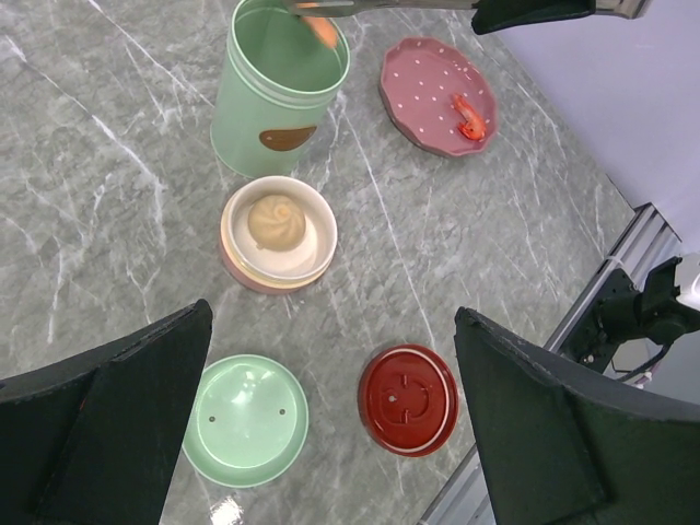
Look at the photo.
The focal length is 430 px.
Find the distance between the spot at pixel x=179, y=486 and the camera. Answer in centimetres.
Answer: 37.0 centimetres
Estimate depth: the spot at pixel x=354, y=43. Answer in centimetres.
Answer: 60.3 centimetres
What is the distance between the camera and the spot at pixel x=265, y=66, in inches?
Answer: 17.6 inches
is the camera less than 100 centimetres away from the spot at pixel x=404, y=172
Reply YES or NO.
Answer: YES
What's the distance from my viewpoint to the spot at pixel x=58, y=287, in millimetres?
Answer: 377 millimetres
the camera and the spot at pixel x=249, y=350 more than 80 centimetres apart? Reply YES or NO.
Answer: NO
